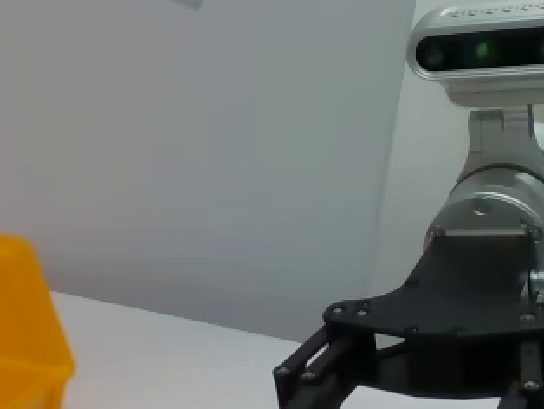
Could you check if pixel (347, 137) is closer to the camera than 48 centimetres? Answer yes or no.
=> no
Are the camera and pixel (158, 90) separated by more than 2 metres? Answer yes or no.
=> no
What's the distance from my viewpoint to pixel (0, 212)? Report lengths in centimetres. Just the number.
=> 92.7
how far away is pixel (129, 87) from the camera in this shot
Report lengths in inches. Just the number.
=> 35.9
